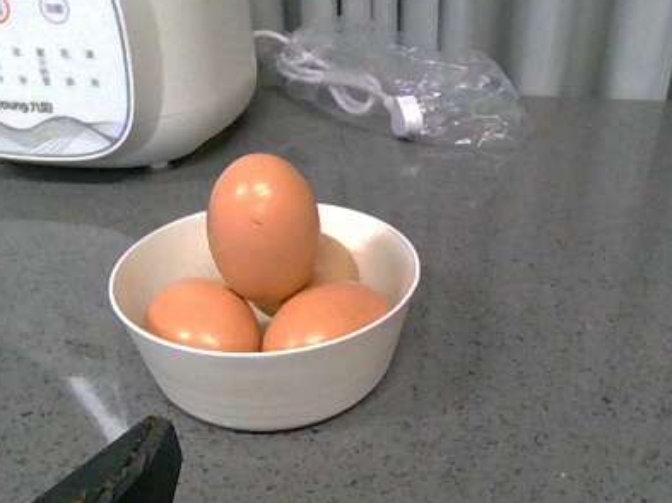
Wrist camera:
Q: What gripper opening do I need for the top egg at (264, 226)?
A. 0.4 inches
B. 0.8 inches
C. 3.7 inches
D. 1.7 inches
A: D. 1.7 inches
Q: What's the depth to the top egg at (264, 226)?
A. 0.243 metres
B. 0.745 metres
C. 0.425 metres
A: A. 0.243 metres
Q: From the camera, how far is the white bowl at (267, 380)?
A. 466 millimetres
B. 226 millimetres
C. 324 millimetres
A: B. 226 millimetres
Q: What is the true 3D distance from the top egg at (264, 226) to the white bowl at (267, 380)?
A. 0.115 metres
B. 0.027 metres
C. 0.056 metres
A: C. 0.056 metres
